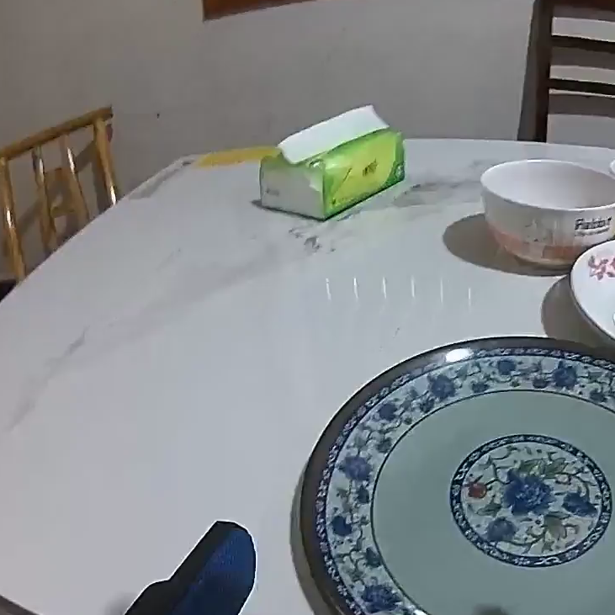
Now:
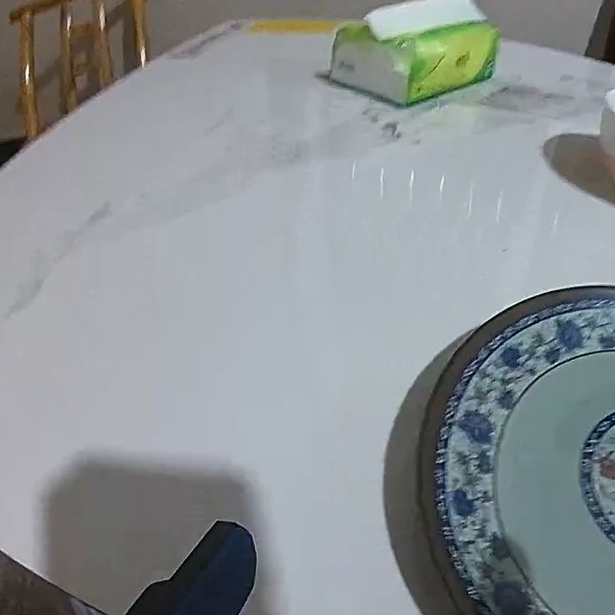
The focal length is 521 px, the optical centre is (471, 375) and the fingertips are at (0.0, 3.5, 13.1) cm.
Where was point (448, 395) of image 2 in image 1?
[330, 445]
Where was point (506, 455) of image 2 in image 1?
[382, 489]
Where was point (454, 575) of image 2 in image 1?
[327, 578]
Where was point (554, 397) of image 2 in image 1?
[428, 439]
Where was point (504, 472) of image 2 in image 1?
[380, 502]
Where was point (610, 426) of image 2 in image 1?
[479, 456]
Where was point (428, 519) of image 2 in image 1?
[307, 538]
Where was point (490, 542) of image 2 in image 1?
[364, 554]
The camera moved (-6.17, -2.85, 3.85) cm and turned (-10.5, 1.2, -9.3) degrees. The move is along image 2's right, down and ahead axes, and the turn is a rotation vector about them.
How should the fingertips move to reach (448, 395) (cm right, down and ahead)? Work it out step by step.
Same point in image 1: (330, 445)
Lens distortion: small
With the camera's turn undone = (330, 445) rotated by (10.5, -1.2, 9.3) degrees = (317, 325)
Parallax in x = 317 - 448 = -131 px
Pixels from centre = 317 - 471 = -154 px
Depth = (focal length × move right - pixels from centre × move ahead) / parallax = (521 × (-6.17) - (-154) × 3.85) / (-131) = (-3214.57 - (-592.9)) / (-131) = -2621.67 / (-131) = 20.0 cm
Right of the camera = (x - centre x) × depth / focal length = (448 - 471) × 20.0 / 521 = -0.9 cm
Down from the camera = (y - centre y) × depth / focal length = (395 - 375) × 20.0 / 521 = 0.8 cm
Offset = (right, down, depth) - fingertips = (-0.9, 0.8, 20.0) - (0.0, 3.5, 13.1) = (-0.9, -2.7, 6.9) cm
Is that point where the fingertips would close? no
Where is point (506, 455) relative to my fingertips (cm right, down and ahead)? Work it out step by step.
Same point in image 1: (382, 489)
Lens distortion: small
With the camera's turn undone = (382, 489) rotated by (10.5, -1.2, 9.3) degrees = (363, 376)
Parallax in x = 363 - 506 = -143 px
Pixels from centre = 363 - 471 = -108 px
Depth = (focal length × move right - pixels from centre × move ahead) / parallax = (521 × (-6.17) - (-108) × 3.85) / (-143) = (-3214.57 - (-415.8)) / (-143) = -2798.77 / (-143) = 19.6 cm
Right of the camera = (x - centre x) × depth / focal length = (506 - 471) × 19.6 / 521 = 1.3 cm
Down from the camera = (y - centre y) × depth / focal length = (455 - 375) × 19.6 / 521 = 3.0 cm
Offset = (right, down, depth) - fingertips = (1.3, 3.0, 19.6) - (0.0, 3.5, 13.1) = (1.3, -0.5, 6.5) cm
Is that point where the fingertips would close? no
